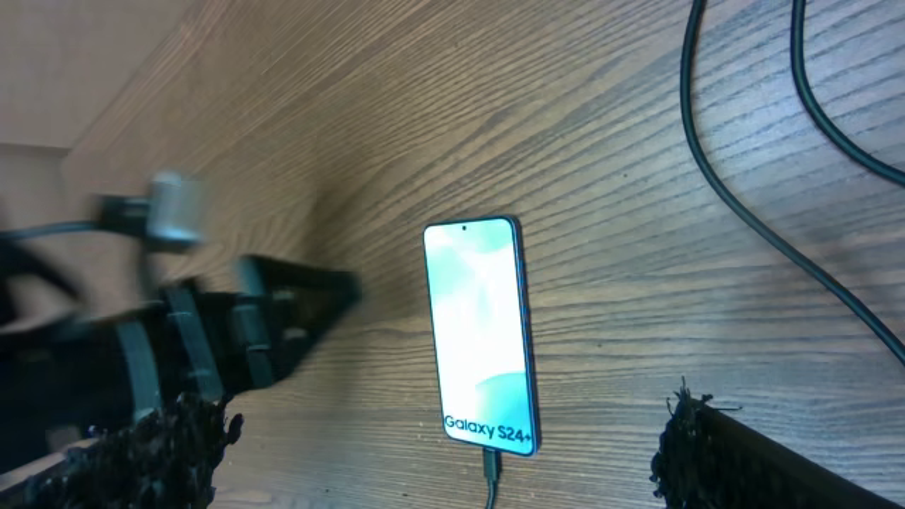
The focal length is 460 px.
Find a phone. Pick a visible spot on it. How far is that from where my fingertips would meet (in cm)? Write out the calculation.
Where the fingertips would meet: at (447, 420), depth ≈ 9.5 cm
Phone: at (473, 246), depth ≈ 30.9 cm
Ahead = object depth − fingertip depth = 30.9 − 9.5 = 21.4 cm
Right of the fingertips ≈ 1.7 cm
Down from the fingertips ≈ -3.9 cm
Straight-line distance = √(ahead² + right² + down²) = √(21.4² + 1.7² + (-3.9)²) = 21.8 cm
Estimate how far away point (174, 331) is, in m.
0.237
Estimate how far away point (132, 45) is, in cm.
54.7
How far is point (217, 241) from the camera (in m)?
0.516
